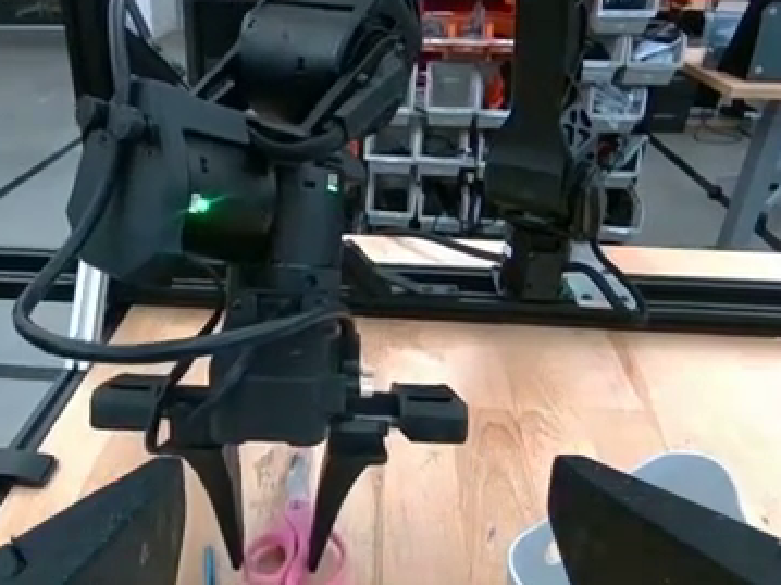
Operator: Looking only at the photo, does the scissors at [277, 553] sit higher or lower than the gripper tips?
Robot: lower
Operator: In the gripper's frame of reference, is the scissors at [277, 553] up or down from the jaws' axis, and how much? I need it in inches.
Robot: 7.1 down
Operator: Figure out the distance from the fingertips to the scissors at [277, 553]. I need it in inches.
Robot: 11.7
